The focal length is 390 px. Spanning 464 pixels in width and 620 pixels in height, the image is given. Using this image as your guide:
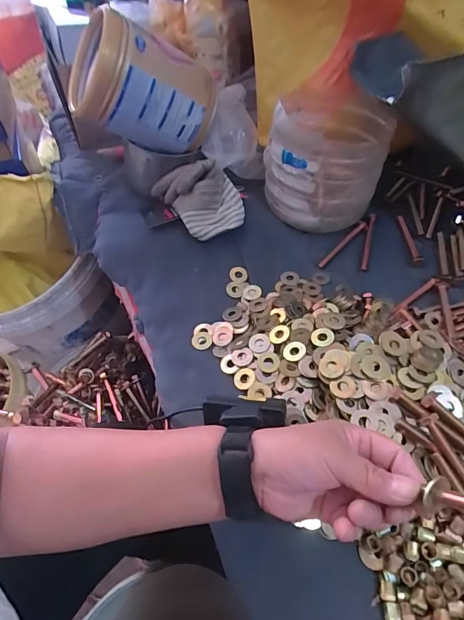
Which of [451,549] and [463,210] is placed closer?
[451,549]

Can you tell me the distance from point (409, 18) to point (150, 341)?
0.577 meters

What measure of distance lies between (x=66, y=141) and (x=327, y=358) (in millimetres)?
727

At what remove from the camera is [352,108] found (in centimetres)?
58.0

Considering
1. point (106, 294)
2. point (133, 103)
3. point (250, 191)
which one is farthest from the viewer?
point (106, 294)

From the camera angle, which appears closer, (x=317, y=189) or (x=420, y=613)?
(x=420, y=613)

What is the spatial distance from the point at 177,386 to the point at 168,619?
49.0 centimetres

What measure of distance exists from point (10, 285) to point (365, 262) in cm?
65.7

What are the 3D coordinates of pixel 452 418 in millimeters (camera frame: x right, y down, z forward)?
(197, 97, 349)

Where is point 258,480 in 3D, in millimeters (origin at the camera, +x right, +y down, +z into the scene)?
(19, 121, 278)

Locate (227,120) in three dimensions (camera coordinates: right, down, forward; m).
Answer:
(-0.007, -0.265, 0.546)

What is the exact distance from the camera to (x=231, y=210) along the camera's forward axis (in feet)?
1.746

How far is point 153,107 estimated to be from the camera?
0.513m

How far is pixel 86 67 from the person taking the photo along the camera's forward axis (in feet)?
1.765

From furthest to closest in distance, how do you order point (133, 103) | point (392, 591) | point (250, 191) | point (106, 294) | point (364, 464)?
point (106, 294), point (250, 191), point (133, 103), point (392, 591), point (364, 464)

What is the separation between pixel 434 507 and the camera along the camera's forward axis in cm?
24.9

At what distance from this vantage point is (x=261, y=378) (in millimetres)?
421

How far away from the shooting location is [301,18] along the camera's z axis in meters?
0.601

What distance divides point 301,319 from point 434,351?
0.462 ft

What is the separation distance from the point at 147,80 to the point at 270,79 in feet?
0.953

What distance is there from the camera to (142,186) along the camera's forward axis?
63.3 centimetres

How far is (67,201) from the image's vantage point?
0.658 m
